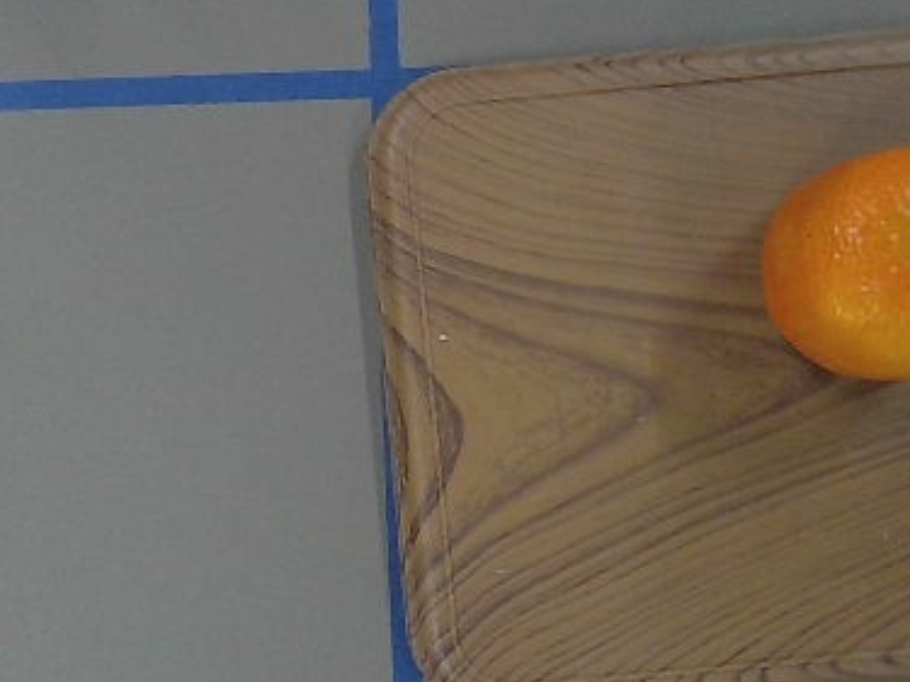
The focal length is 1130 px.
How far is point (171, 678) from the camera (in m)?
0.38
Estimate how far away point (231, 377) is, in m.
0.38
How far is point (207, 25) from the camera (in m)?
0.39
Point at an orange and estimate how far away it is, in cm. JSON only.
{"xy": [896, 260], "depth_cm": 32.1}
